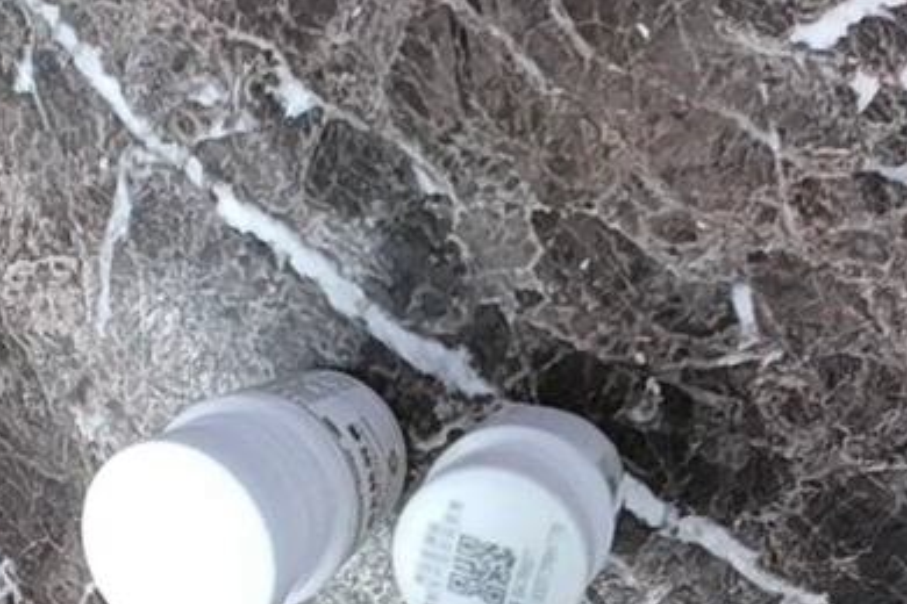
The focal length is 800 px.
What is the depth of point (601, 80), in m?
0.14
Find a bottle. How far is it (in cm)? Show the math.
Location: (503, 537)
Opposite edges: (431, 472), (591, 579)
Size in pixels = sqrt((591 - 431)**2 + (579 - 472)**2) = 192 px
Actual size ~ 2.4 cm
Depth = focal length * actual size / size in pixels = 800 * 2.4 / 192 = 10.0 cm
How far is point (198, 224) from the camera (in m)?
0.15
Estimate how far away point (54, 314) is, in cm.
15.2
